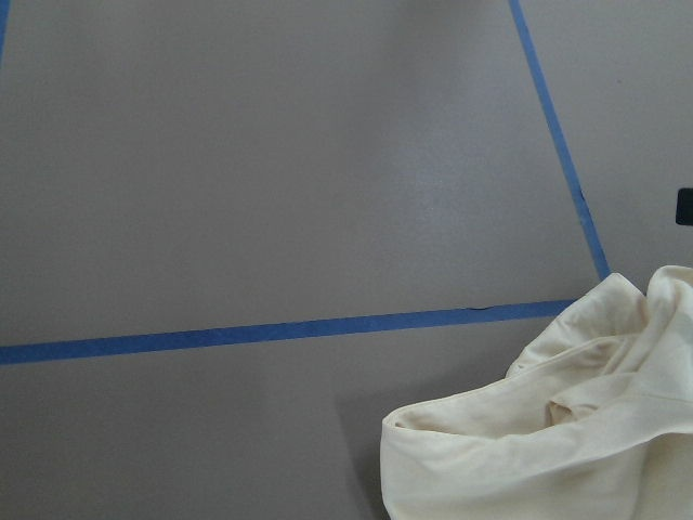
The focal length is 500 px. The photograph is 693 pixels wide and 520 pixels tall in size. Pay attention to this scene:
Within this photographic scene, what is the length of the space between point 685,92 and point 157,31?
427 mm

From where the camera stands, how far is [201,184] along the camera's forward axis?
324mm

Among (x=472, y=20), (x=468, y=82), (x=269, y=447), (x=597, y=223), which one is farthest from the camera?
(x=472, y=20)

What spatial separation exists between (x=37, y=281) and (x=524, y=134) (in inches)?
13.41

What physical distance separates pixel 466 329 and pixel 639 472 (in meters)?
0.119

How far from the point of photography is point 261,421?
0.907ft

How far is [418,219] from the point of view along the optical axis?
33.9cm

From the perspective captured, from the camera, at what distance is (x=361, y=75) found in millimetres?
377

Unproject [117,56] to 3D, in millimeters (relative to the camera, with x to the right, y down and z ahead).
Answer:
(-160, -144, 351)

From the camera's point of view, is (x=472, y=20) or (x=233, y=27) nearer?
(x=233, y=27)

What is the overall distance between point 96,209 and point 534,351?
11.08 inches

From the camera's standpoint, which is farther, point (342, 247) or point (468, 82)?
point (468, 82)

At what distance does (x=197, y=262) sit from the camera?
30.4 centimetres

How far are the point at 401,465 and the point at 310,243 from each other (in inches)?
5.55

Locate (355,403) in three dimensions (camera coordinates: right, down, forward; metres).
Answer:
(0.005, 0.080, 0.288)

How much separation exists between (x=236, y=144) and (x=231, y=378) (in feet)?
0.510

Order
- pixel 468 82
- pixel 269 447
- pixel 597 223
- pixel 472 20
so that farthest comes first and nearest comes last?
pixel 472 20
pixel 468 82
pixel 597 223
pixel 269 447

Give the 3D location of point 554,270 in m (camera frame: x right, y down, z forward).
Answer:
(0.140, 0.005, 0.340)

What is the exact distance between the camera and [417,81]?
0.382 meters

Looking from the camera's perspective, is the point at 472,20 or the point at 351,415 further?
the point at 472,20

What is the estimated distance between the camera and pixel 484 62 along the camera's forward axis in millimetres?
400

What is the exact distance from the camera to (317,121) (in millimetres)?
355

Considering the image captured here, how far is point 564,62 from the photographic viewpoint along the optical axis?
1.356 feet
